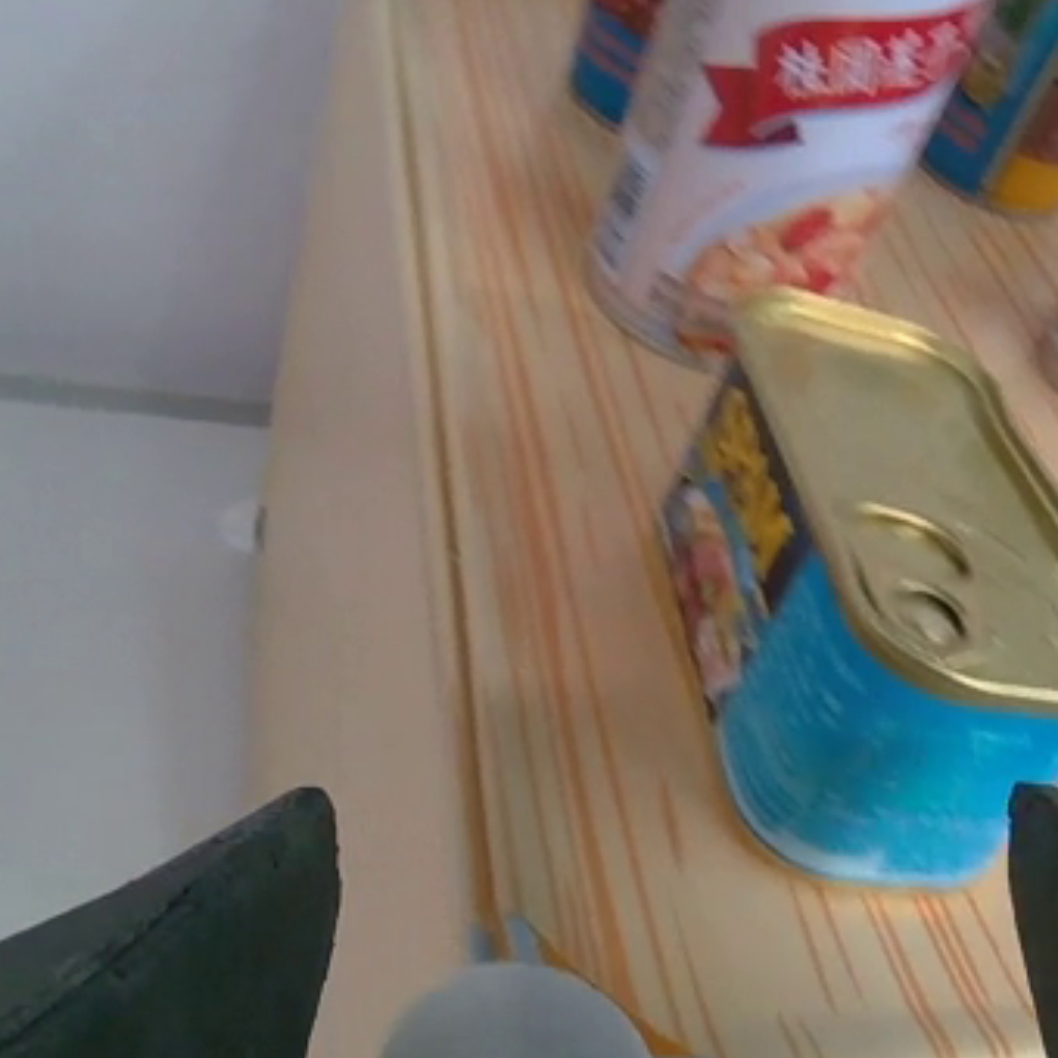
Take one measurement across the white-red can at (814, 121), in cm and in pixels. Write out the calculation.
Physical size: about 6.2 cm
Opposite edges: (650, 47), (911, 166)
Size in pixels = sqrt((911 - 650)^2 + (166 - 47)^2) = 287 px
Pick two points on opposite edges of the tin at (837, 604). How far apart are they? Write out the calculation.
Physical size: about 7.1 cm
Opposite edges: (705, 691), (1041, 471)
Size in pixels = sqrt((1041 - 705)^2 + (691 - 471)^2) = 402 px
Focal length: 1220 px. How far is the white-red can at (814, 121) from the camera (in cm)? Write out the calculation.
Distance = focal length * physical size / size in pixels = 1220 * 6.2 / 287 = 26.4 cm
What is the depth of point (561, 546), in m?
0.225
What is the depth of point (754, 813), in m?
0.188
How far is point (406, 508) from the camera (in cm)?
23.1
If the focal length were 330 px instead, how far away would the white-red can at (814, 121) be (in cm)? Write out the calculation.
Distance = focal length * physical size / size in pixels = 330 * 6.2 / 287 = 7.1 cm
